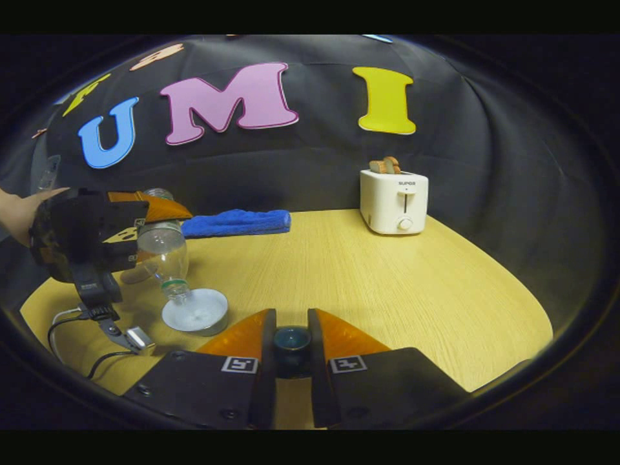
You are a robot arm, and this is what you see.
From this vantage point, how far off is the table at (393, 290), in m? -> 0.247
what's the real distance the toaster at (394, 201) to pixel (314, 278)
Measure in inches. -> 9.6
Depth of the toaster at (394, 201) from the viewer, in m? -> 0.371
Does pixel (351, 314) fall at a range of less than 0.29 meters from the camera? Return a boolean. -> True
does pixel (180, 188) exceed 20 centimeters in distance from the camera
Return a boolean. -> True
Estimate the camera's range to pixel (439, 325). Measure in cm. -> 17.2
